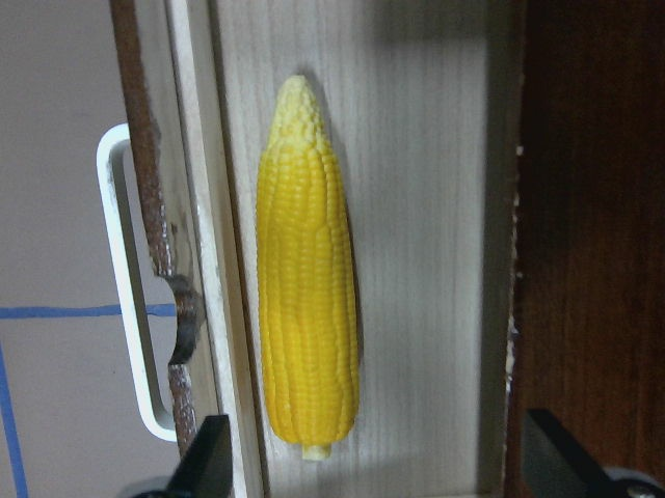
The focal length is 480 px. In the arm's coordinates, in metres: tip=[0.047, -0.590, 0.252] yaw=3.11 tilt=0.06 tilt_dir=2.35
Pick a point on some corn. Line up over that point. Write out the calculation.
Corn: pixel (306, 265)
Spot straight below the gripper: (355, 348)
Offset right in the image ≈ -0.021 m
Offset up in the image ≈ 0.043 m
Image right, in the arm's axes = (cos(yaw), sin(yaw)) = (cos(3.11), sin(3.11)) = (-1.000, 0.032)
Image up, in the arm's axes = (-sin(yaw), cos(yaw)) = (-0.032, -1.000)
Move = offset right × image right + offset up × image up = -0.021 × (-1.000, 0.032) + 0.043 × (-0.032, -1.000) = (0.020, -0.044) m
Target = tip + move = (0.047, -0.590) + (0.020, -0.044) = (0.067, -0.634) m
Distance to move = √(0.020² + (-0.044)²) = 0.048 m
Lined up already (within 0.02 m)? 0.048 ≥ 0.02, so no
